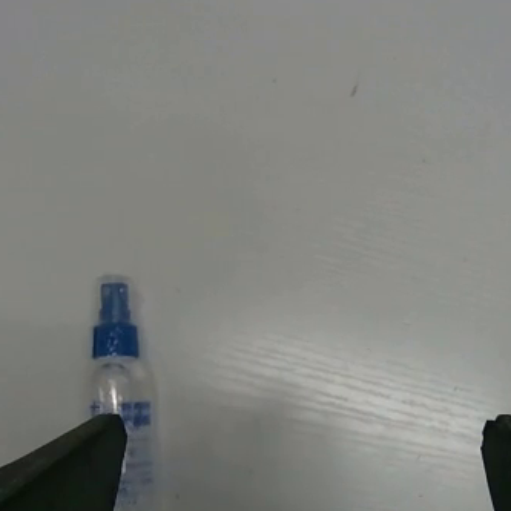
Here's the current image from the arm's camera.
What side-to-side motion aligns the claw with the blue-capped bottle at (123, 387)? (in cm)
Centering the tool tip on the blue-capped bottle at (123, 387) calls for a sideways translation of 8.9 centimetres left.
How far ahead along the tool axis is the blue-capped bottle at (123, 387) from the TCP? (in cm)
The along-axis distance from the fingertips to the blue-capped bottle at (123, 387) works out to 9.6 centimetres.
